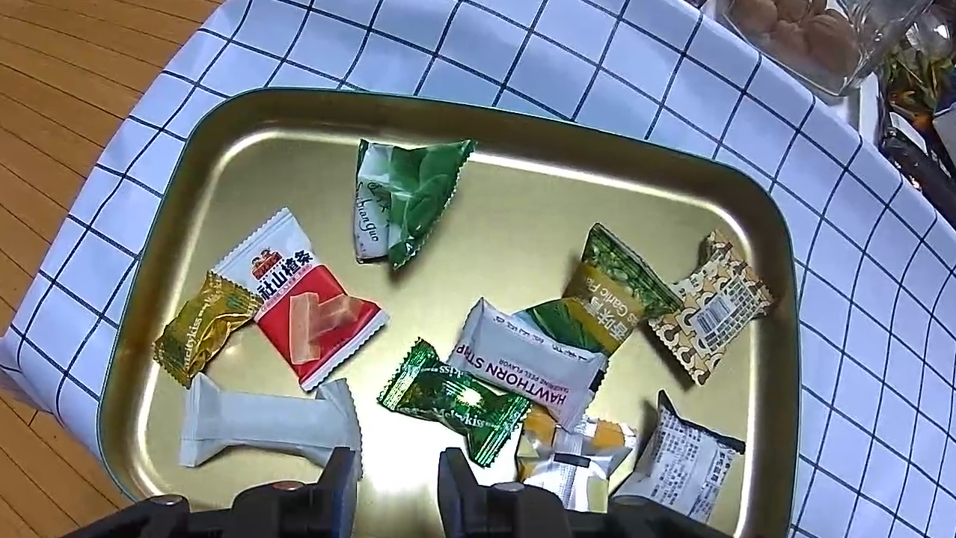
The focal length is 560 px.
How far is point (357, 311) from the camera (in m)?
0.245
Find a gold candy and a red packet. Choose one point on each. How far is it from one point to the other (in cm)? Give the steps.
Gold candy: at (224, 307), depth ≈ 24.8 cm
Red packet: at (310, 320), depth ≈ 24.5 cm
Difference in the image plane ≈ 4.2 cm
Depth difference = 24.8 - 24.5 = 0.3 cm
Distance = √(difference in the image plane² + depth difference²) = √(4.2² + 0.3²) = 4.2 cm
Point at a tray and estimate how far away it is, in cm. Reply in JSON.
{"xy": [539, 182], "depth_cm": 27.4}
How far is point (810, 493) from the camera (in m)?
0.227
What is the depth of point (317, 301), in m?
0.246
